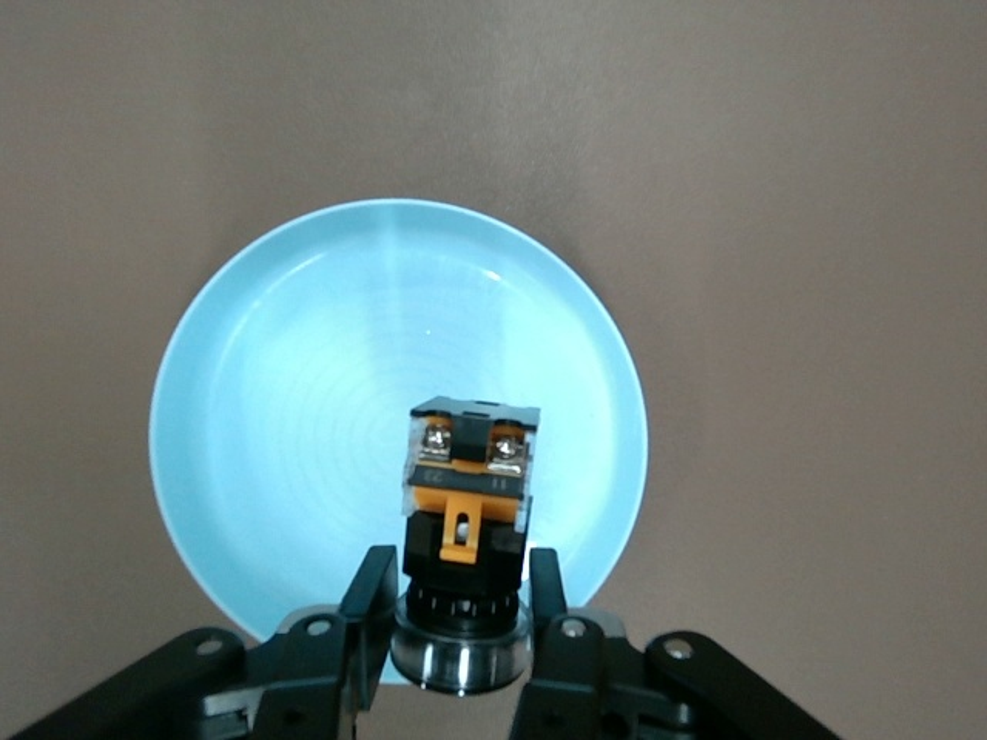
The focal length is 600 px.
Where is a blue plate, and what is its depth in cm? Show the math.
Position in the image: (367, 309)
Edges: (150, 437), (639, 385)
Apparent size = sqrt((639 - 150)^2 + (437 - 385)^2) = 492 px
Real size ≈ 18.3 cm
Distance = focal length * real size / apparent size = 600 * 18.3 / 492 = 22.3 cm
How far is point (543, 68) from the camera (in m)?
0.22
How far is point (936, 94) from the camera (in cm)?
23.0
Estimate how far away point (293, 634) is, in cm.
11.7
